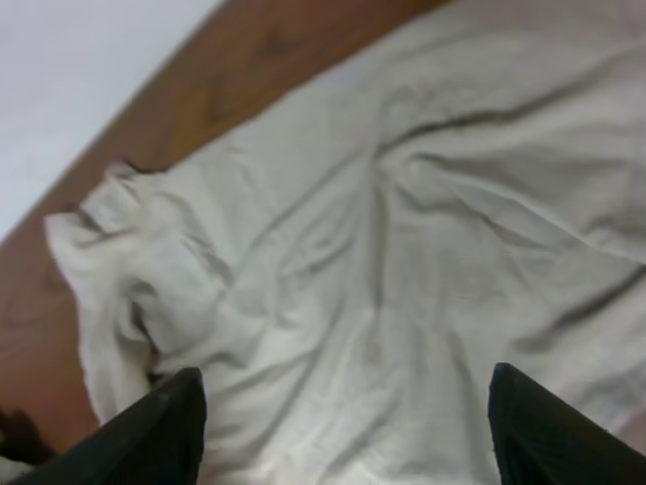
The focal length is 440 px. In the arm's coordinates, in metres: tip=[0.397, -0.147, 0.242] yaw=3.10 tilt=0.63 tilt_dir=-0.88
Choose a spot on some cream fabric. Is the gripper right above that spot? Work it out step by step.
Cream fabric: at (428, 243)
Where the gripper would land: (494, 296)
Gap right in the picture ~ -0.050 m
Gap up in the picture ~ 0.040 m
Picture right, in the arm's axes = (cos(yaw), sin(yaw)) = (cos(3.10), sin(3.10)) = (-0.999, 0.042)
Picture up, in the arm's axes = (-sin(yaw), cos(yaw)) = (-0.042, -0.999)
Move = gap right * picture right + gap up * picture up = -0.050 * (-0.999, 0.042) + 0.040 * (-0.042, -0.999) = (0.048, -0.042) m
New position = tip + move = (0.397, -0.147) + (0.048, -0.042) = (0.445, -0.189) m
Distance to move = sqrt(0.048**2 + (-0.042)**2) = 0.064 m
Lined up (within 0.02 m)? 0.064 >= 0.02, so no
